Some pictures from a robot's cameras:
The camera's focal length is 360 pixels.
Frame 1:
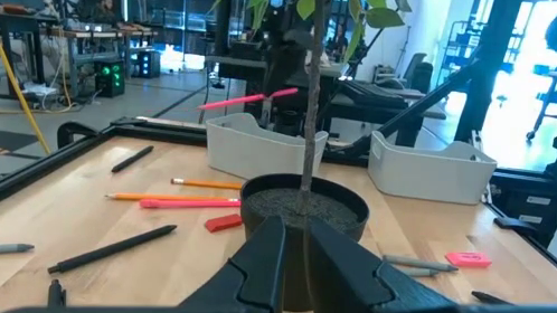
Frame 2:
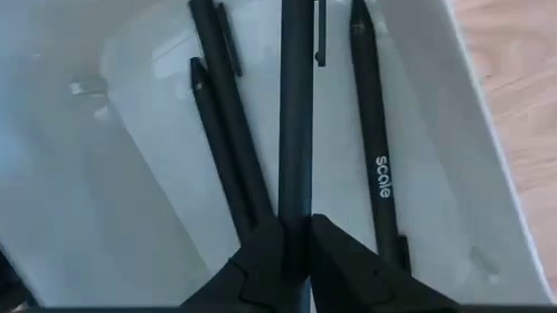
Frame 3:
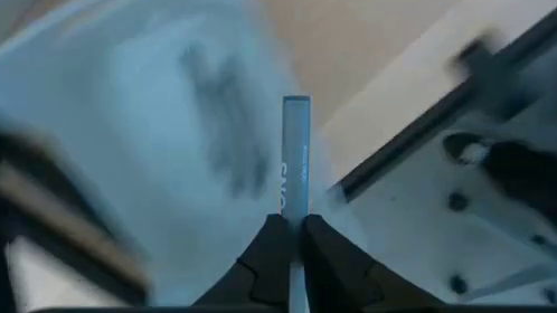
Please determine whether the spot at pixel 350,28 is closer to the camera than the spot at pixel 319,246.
No.
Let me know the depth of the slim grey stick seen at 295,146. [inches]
Looks like 4.0 in.
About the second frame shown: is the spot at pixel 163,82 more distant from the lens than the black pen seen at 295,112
Yes.
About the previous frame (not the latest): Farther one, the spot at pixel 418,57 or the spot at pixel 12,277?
The spot at pixel 418,57 is the more distant one.
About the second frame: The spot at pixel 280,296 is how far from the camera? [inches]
It's roughly 2.6 in from the lens.
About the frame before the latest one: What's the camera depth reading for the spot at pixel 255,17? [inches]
The spot at pixel 255,17 sits about 6.2 in away.
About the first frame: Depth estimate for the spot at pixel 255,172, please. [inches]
About 24.3 in.
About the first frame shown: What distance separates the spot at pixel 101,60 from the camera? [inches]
Its depth is about 180.8 in.
